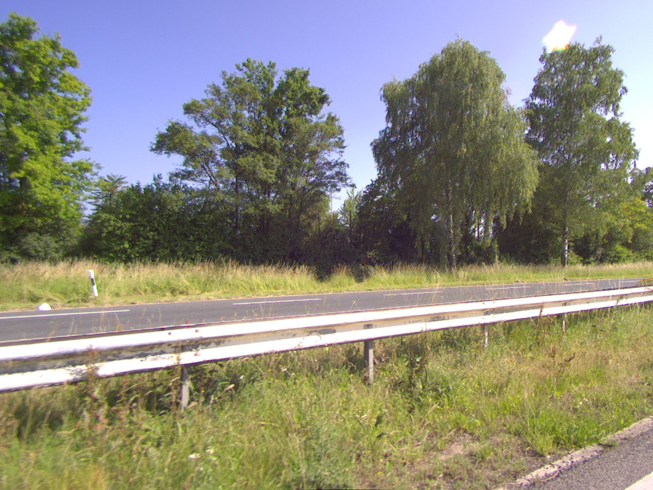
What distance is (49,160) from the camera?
76.3ft

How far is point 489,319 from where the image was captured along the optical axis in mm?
5458

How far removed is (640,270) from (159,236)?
39987 millimetres

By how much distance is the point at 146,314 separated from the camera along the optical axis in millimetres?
13282

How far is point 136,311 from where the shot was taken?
13.4 metres

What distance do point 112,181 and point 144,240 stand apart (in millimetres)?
8032

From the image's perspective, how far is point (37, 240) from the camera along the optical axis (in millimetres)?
25126

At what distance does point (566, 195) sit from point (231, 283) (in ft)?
95.1

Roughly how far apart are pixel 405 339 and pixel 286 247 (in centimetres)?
2352

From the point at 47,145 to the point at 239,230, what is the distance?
1149 centimetres

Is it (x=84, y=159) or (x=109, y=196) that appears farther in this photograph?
(x=109, y=196)

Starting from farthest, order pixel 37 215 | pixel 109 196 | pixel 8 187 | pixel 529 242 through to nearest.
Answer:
pixel 529 242
pixel 109 196
pixel 37 215
pixel 8 187

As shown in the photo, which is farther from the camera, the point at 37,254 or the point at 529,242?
the point at 529,242

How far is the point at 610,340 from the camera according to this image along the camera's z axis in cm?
605

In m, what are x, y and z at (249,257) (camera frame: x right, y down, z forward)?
(-5.13, 0.79, 27.17)

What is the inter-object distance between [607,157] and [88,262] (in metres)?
40.7

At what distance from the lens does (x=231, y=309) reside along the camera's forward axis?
13.6m

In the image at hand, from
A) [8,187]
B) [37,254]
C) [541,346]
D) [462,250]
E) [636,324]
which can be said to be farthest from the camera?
[462,250]

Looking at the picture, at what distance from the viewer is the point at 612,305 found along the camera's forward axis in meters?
7.24

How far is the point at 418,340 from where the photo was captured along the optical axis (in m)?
4.80

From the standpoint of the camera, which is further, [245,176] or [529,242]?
[529,242]

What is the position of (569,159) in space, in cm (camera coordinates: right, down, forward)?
(1832, -615, 2933)

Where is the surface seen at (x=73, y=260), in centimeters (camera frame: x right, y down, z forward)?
(-1447, 88, 2390)
